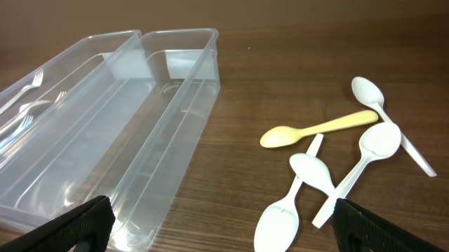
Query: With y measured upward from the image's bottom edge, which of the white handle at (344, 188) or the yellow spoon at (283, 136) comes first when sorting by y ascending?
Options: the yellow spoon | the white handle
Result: the white handle
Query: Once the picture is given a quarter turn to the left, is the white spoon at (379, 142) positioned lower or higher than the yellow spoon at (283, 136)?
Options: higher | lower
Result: higher
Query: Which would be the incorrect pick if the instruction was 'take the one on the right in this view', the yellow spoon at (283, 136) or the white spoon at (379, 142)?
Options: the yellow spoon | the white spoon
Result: the yellow spoon
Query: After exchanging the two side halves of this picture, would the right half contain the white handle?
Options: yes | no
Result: no
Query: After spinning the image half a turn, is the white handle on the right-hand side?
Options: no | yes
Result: no
